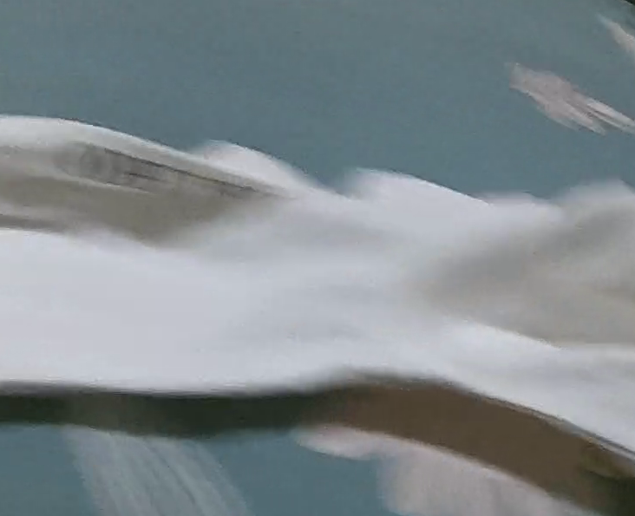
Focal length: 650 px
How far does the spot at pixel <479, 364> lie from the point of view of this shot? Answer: Around 0.198 m.
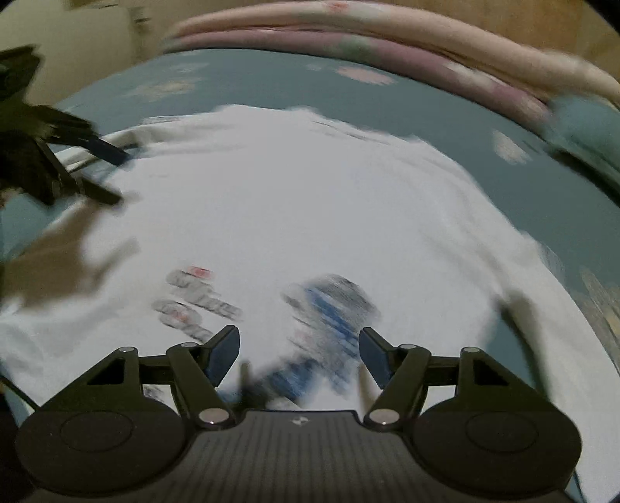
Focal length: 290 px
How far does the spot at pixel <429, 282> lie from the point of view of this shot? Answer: Around 0.212 m.
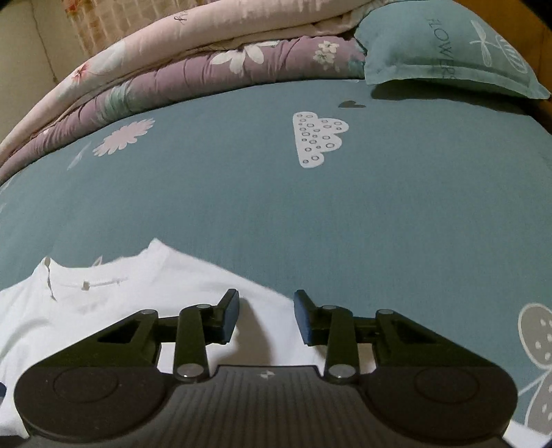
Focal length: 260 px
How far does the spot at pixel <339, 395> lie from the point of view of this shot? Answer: Around 0.047 m.
